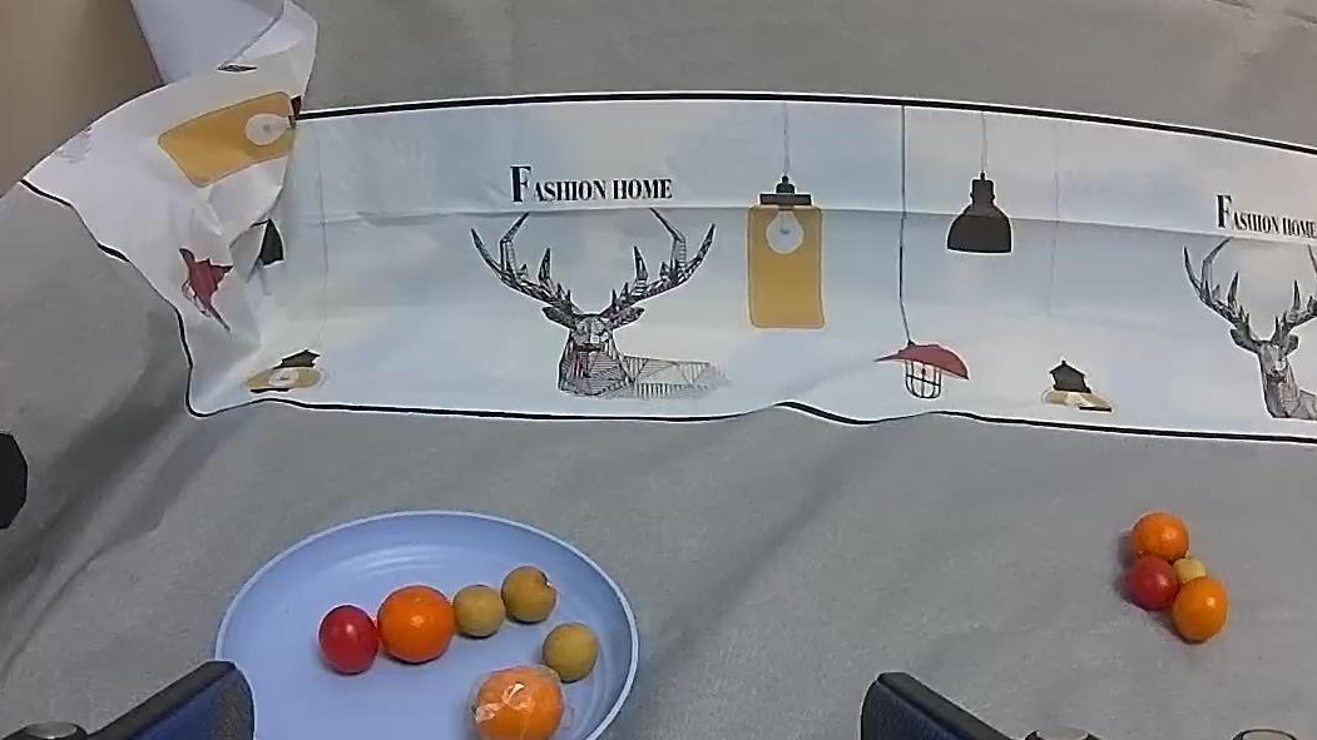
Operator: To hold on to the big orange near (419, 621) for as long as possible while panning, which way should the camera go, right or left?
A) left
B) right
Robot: A
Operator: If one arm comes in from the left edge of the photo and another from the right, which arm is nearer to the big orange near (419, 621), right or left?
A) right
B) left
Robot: B
